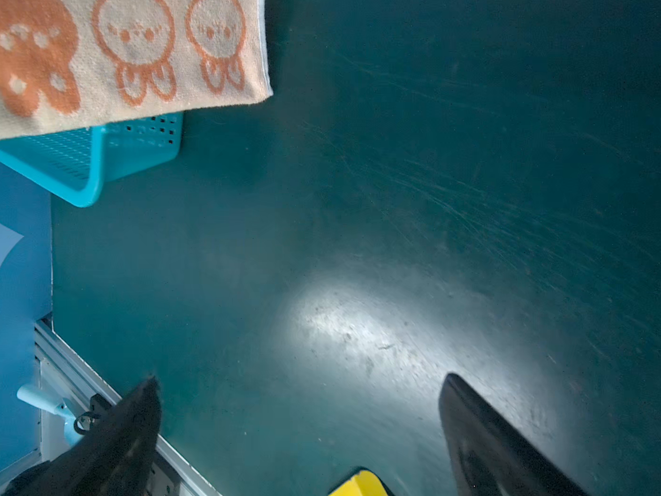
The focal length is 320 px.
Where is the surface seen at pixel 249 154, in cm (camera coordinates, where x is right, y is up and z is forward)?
(-7.5, 8.2, 28.0)

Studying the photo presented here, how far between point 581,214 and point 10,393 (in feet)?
2.853

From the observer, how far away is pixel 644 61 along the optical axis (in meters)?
0.173

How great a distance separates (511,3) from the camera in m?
0.187

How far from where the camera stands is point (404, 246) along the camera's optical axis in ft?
0.785

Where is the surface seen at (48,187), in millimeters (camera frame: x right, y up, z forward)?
(-243, 49, 241)

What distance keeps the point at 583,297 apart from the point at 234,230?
260 mm

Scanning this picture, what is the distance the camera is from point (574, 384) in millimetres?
214

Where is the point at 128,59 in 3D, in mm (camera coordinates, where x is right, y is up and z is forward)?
(-120, 105, 167)

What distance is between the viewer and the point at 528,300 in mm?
215

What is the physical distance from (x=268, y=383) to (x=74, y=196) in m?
0.234

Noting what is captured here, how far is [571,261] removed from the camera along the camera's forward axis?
202 mm

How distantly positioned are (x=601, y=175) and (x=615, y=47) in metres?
0.061

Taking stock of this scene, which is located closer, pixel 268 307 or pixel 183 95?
pixel 183 95

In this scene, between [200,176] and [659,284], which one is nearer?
[659,284]

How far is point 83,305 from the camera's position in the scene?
18.09 inches

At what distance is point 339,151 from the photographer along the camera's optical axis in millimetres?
246

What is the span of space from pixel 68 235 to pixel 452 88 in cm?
54.9

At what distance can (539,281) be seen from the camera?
211mm

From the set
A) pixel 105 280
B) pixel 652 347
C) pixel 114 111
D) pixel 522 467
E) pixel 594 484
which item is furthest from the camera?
pixel 105 280

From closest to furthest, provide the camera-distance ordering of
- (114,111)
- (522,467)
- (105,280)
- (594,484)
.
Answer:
(522,467) → (114,111) → (594,484) → (105,280)

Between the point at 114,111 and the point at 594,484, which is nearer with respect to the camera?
the point at 114,111

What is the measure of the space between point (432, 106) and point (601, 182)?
0.098 meters
